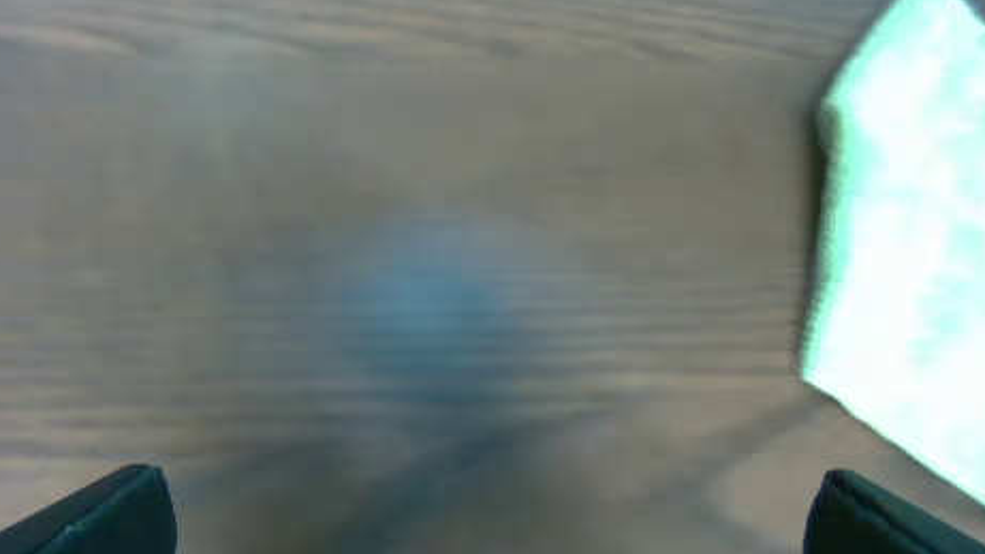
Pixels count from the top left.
> If we only count the gripper's forward direction, how far is the light green cloth at (983, 332) from the fingertips in centimeters? Answer in a sentence.
Moving straight along its axis, the tool tip reaches the level of the light green cloth at (983, 332) after 18.4 cm.
> Operator check: the light green cloth at (983, 332) left or right of TCP? Answer in a sentence.
To line up with the light green cloth at (983, 332), the gripper must shift right.
